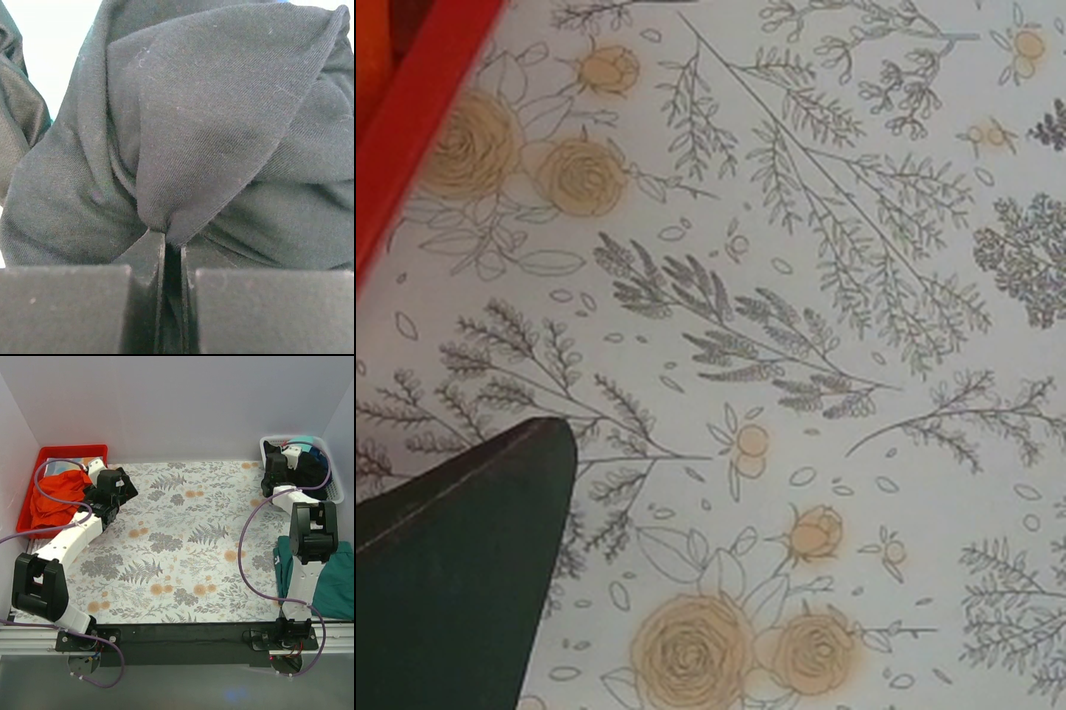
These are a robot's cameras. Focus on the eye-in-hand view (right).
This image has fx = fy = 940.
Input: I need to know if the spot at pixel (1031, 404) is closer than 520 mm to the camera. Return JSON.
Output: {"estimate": true}
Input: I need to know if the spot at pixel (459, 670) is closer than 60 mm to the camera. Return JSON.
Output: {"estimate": false}
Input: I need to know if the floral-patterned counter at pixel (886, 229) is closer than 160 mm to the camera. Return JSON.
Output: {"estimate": false}
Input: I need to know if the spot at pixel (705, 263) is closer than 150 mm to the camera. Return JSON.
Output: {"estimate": false}
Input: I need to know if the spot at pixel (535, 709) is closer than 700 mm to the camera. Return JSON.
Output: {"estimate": true}
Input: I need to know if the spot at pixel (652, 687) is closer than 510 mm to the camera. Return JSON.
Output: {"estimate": true}
